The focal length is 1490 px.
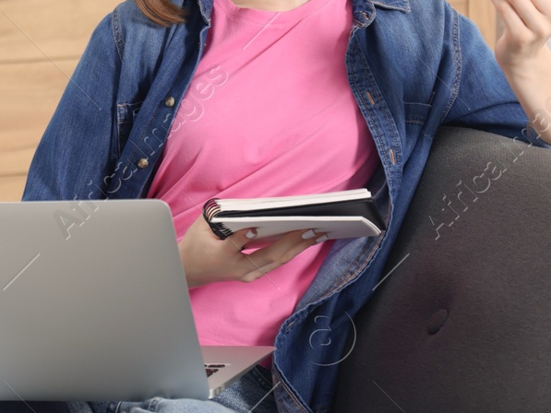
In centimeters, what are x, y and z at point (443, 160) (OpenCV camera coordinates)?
(20, -5, 178)

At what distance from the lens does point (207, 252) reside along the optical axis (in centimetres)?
159

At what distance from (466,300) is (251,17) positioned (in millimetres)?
457

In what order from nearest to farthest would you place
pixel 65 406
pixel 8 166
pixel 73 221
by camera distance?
1. pixel 73 221
2. pixel 65 406
3. pixel 8 166

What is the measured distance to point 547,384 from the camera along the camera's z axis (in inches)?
59.0

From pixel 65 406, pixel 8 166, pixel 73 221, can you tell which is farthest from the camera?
pixel 8 166

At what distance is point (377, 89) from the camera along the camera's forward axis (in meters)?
1.78

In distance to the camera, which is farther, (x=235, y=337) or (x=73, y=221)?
(x=235, y=337)

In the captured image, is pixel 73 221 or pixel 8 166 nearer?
pixel 73 221

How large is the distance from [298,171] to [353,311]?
0.17 meters

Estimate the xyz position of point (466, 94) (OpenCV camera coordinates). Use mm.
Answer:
(230, -136, 1828)

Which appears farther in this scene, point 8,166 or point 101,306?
point 8,166

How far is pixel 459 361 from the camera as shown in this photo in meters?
1.60

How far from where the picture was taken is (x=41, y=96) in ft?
11.0

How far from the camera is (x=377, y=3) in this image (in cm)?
181

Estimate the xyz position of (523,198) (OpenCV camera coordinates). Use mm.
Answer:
(267, -9, 1646)

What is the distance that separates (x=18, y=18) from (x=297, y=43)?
1.58 meters

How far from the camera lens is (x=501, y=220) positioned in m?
1.65

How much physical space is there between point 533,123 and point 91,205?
592 millimetres

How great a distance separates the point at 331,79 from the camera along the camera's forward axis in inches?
70.9

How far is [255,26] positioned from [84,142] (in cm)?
25

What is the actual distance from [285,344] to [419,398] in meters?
0.16

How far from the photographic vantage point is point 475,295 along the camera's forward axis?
1618 mm
